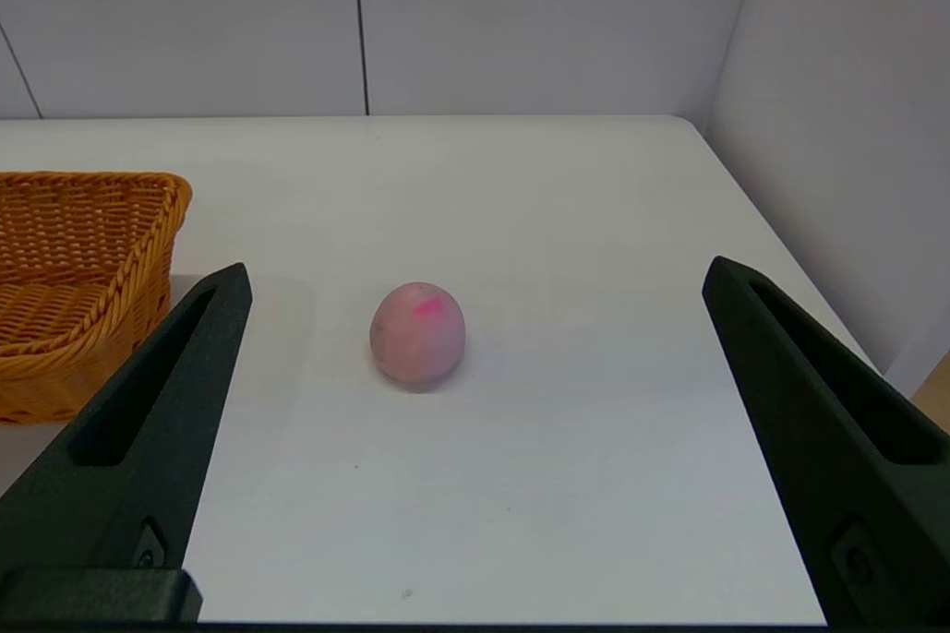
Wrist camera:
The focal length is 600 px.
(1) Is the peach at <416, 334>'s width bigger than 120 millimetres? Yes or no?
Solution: No
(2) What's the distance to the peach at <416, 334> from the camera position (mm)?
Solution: Depth: 326 millimetres.
